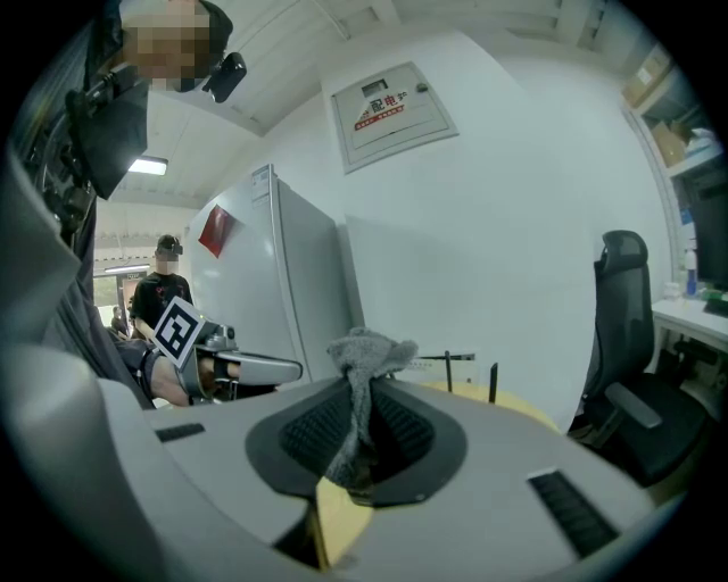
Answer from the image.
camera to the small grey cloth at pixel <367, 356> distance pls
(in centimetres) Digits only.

9.9

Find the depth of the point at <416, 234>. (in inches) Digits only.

22.5

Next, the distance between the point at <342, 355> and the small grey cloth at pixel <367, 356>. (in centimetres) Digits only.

1.5

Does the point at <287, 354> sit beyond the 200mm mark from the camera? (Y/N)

Y

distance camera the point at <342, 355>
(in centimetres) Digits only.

10.0

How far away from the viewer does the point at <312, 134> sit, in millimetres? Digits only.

926

